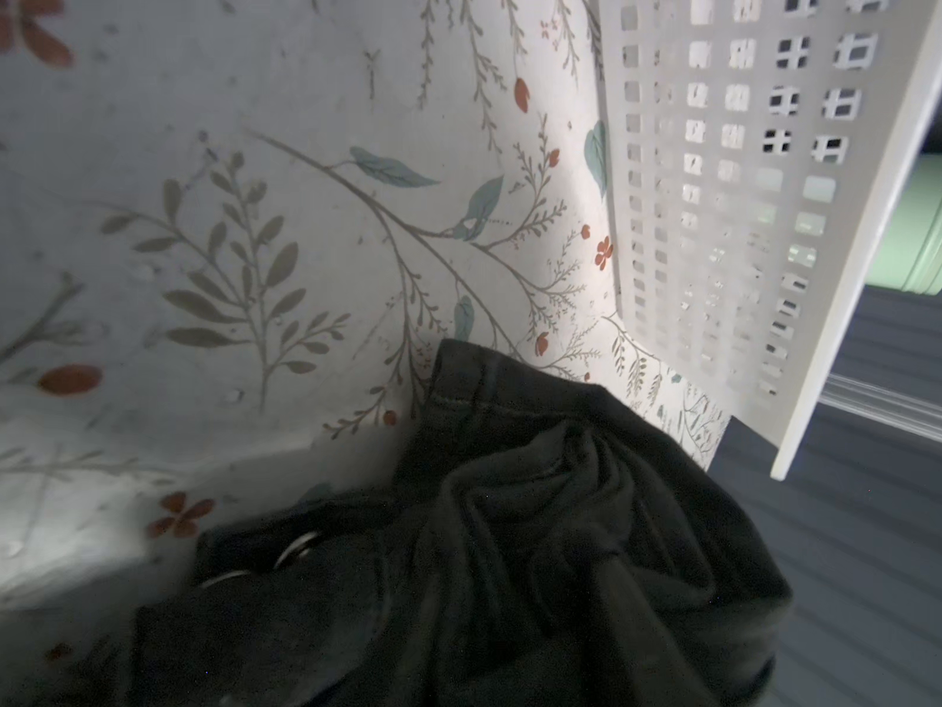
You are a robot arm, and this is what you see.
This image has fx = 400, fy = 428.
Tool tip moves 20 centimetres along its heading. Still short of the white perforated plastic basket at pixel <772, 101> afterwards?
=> no
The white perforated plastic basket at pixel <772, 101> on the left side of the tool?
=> no
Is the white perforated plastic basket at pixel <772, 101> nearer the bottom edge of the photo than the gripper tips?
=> no
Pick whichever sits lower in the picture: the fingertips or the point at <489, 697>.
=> the point at <489, 697>
